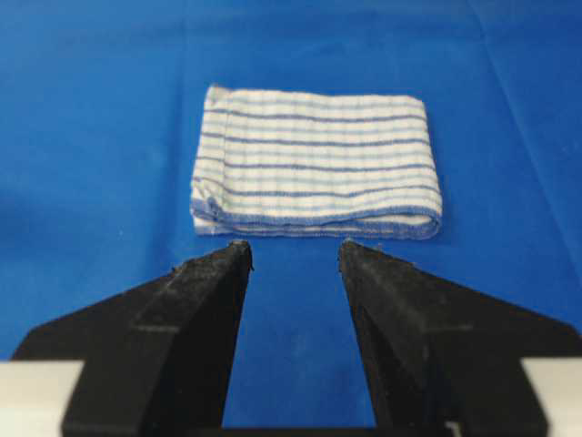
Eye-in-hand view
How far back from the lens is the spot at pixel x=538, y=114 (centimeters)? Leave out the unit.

50.0

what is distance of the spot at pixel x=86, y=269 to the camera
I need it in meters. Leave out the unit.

0.401

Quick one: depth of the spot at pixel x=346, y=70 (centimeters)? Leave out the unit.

53.4

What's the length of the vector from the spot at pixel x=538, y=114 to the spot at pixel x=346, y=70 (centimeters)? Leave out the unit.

16.9

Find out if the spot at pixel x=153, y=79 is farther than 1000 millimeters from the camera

No.

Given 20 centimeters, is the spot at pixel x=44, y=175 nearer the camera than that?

No.

